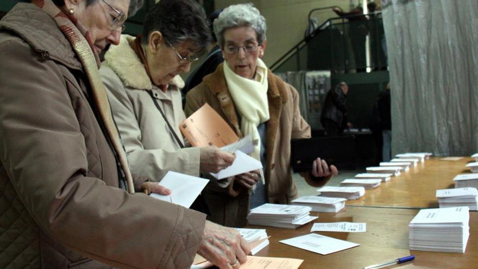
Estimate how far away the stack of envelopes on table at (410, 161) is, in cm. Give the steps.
Edge pixels: (390, 161), (418, 162)
True size ≈ 22.5 cm
Size in the image = √((418 − 390)² + (162 − 161)²) = 28 px
Focal length ≈ 450 px
Depth = focal length × true size ÷ size in the image = 450 × 22.5 ÷ 28 = 361.6 cm
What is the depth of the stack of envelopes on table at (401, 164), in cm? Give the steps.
Edge pixels: (379, 165), (410, 166)
True size ≈ 23.1 cm
Size in the image = √((410 − 379)² + (166 − 165)²) = 31 px
Depth = focal length × true size ÷ size in the image = 450 × 23.1 ÷ 31 = 335.3 cm
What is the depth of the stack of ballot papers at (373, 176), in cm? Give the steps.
Edge pixels: (354, 176), (390, 177)
True size ≈ 24.2 cm
Size in the image = √((390 − 354)² + (177 − 176)²) = 36 px
Depth = focal length × true size ÷ size in the image = 450 × 24.2 ÷ 36 = 302.5 cm
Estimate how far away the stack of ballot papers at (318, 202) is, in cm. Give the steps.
Edge pixels: (290, 201), (344, 206)
True size ≈ 25.4 cm
Size in the image = √((344 − 290)² + (206 − 201)²) = 54 px
Depth = focal length × true size ÷ size in the image = 450 × 25.4 ÷ 54 = 211.7 cm
